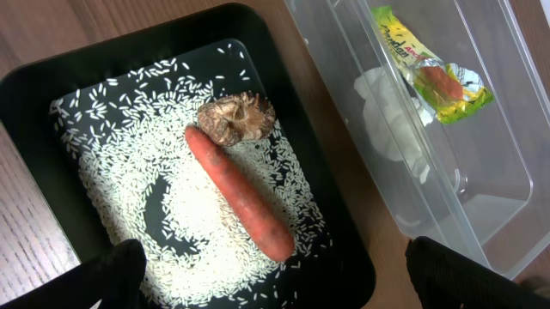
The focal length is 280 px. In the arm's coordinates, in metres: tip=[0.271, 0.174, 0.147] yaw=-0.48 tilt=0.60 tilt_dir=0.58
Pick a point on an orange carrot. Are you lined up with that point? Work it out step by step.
Orange carrot: pixel (266, 228)
Spot straight below the gripper: (219, 203)
Gap right in the picture ≈ 0.034 m
Gap up in the picture ≈ -0.018 m
Picture right, in the arm's axes = (cos(yaw), sin(yaw)) = (cos(-0.48), sin(-0.48)) = (0.887, -0.462)
Picture up, in the arm's axes = (-sin(yaw), cos(yaw)) = (0.462, 0.887)
Move = gap right × picture right + gap up × picture up = 0.034 × (0.887, -0.462) + (-0.018) × (0.462, 0.887) = (0.022, -0.032) m
New position = tip + move = (0.271, 0.174) + (0.022, -0.032) = (0.293, 0.142) m
Distance to move = √(0.022² + (-0.032)²) = 0.039 m
Lined up (within 0.02 m)? 0.039 ≥ 0.02, so no
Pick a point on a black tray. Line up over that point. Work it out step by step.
Black tray: pixel (340, 286)
Spot straight below the gripper: (219, 203)
Gap right in the picture ≈ 0.114 m
Gap up in the picture ≈ -0.080 m
Picture right, in the arm's axes = (cos(yaw), sin(yaw)) = (cos(-0.48), sin(-0.48)) = (0.887, -0.462)
Picture up, in the arm's axes = (-sin(yaw), cos(yaw)) = (0.462, 0.887)
Move = gap right × picture right + gap up × picture up = 0.114 × (0.887, -0.462) + (-0.080) × (0.462, 0.887) = (0.064, -0.124) m
New position = tip + move = (0.271, 0.174) + (0.064, -0.124) = (0.335, 0.050) m
Distance to move = √(0.064² + (-0.124)²) = 0.140 m
Lined up before the move (within 0.02 m)? 0.140 ≥ 0.02, so no
